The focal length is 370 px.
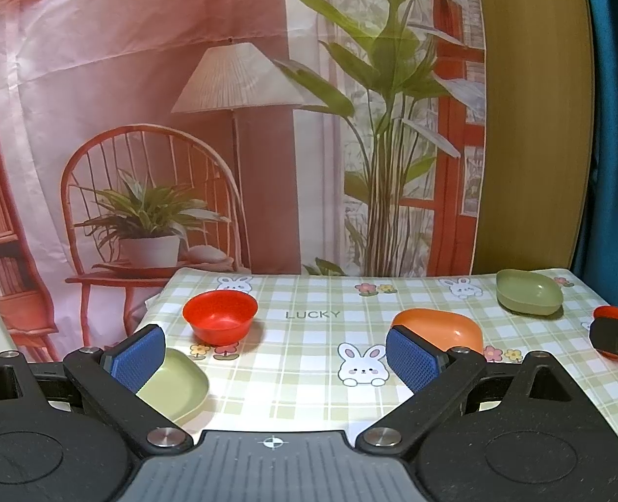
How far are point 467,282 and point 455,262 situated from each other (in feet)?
0.227

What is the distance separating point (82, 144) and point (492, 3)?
0.850 m

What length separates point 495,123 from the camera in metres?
0.618

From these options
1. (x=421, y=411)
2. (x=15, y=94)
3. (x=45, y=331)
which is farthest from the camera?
(x=45, y=331)

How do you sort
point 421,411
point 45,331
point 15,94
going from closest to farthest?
point 421,411 → point 15,94 → point 45,331

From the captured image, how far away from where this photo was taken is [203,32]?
1.715 ft

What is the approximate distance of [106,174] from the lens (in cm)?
61.7

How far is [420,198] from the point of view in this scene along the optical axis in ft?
2.230

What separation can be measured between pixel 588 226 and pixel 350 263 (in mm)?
577

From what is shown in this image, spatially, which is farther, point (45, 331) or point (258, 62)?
point (45, 331)

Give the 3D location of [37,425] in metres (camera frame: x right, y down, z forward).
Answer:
(-0.050, 0.035, 0.049)

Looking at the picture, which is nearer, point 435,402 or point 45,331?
point 435,402

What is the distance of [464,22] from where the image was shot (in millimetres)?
536

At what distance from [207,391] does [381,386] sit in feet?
0.682

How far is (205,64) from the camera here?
0.549 m

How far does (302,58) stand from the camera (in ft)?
1.837

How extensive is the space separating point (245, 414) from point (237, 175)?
431mm

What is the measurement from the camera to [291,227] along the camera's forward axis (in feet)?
2.351

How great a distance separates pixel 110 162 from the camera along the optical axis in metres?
0.607

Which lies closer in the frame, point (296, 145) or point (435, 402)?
point (435, 402)

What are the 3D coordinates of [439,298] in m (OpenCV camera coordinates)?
(0.234, 0.086, 0.621)

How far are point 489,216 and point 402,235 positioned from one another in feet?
0.647

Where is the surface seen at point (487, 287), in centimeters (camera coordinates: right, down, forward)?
(35.0, 7.3, 64.9)
